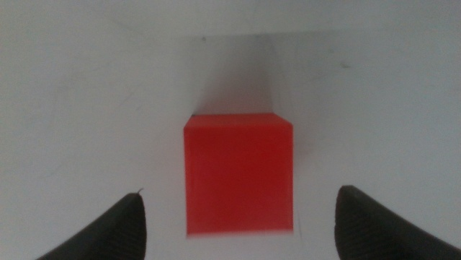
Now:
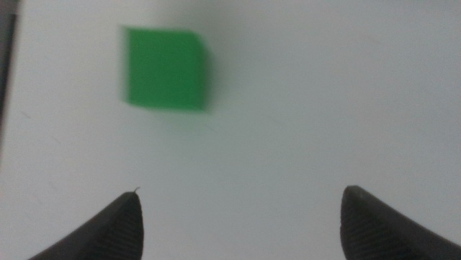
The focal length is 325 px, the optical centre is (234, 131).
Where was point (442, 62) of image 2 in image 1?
out of view
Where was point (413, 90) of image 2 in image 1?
out of view
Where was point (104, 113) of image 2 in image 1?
out of view
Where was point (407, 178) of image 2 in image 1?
out of view
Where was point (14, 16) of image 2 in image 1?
out of view
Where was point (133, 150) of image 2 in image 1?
out of view
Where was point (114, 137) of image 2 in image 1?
out of view
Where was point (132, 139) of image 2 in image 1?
out of view
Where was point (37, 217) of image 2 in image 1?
out of view
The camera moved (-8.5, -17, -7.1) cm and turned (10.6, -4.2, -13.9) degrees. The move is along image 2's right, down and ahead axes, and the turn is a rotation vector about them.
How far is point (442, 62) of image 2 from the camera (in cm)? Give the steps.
Match in image 1: out of view, so can't triangulate
Estimated depth ~ 24.7 cm
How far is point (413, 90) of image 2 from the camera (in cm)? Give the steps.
Match in image 1: out of view, so can't triangulate
Estimated depth ~ 24.8 cm
